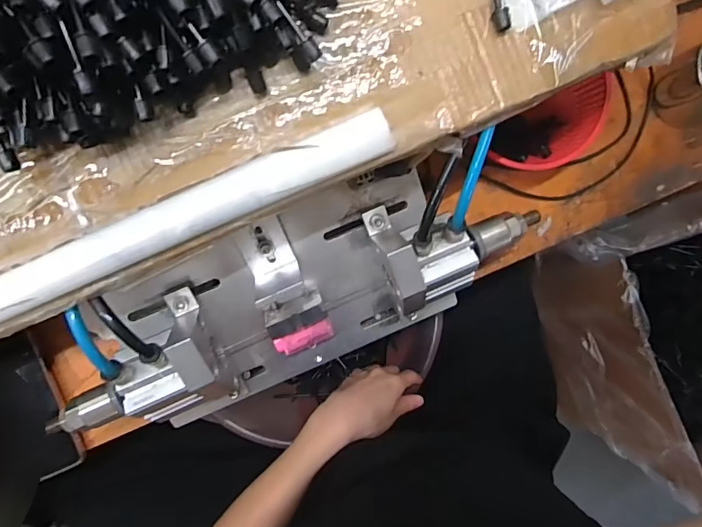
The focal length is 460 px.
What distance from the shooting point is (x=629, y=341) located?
0.76 metres

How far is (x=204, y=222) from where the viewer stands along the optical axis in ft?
0.92

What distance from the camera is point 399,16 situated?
28.7 centimetres

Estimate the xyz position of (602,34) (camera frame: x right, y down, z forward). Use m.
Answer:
(0.164, -0.149, 0.292)

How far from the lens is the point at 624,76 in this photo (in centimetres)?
43.8

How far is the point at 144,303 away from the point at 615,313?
73.5 cm

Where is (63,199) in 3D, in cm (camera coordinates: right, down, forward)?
(-17.6, -4.0, 29.2)

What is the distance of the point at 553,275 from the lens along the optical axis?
96.5 centimetres

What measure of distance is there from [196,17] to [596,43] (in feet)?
0.81

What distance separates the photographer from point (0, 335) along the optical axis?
0.968 ft

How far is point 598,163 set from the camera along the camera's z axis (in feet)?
1.47

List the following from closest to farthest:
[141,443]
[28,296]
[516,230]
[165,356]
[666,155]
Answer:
[28,296] → [165,356] → [516,230] → [666,155] → [141,443]

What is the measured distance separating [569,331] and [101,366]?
0.90 metres

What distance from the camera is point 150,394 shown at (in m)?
0.34

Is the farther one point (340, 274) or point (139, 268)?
point (340, 274)

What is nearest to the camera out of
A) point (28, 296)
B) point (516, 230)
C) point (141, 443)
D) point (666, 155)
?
point (28, 296)

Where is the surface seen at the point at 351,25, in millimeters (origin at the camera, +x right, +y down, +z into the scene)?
(0, -148, 286)

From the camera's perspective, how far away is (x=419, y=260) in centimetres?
34.3

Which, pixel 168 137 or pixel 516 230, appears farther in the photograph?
pixel 516 230

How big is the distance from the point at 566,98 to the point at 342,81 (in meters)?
0.26

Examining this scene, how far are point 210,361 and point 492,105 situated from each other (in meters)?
0.27

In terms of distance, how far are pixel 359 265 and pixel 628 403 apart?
2.281 feet

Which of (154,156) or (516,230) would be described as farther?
(516,230)
